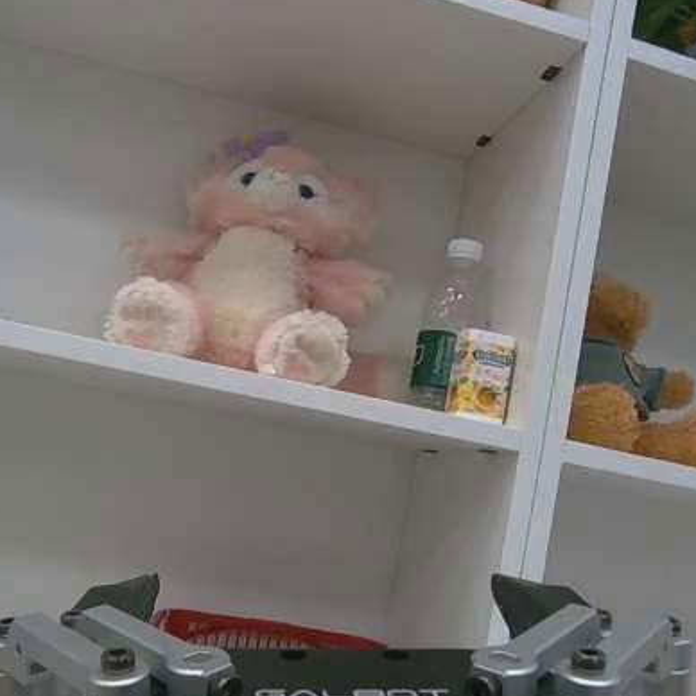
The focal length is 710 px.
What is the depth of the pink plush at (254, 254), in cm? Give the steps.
True span ≈ 21.8 cm
Opposite edges: (157, 235), (387, 282)
Apparent span = sqrt((387 - 157)^2 + (282 - 235)^2) = 235 px
Depth = focal length * true span / apparent span = 710 * 21.8 / 235 = 65.9 cm
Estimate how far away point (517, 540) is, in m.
0.553
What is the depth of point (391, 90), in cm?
69.5
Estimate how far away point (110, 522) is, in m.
0.733
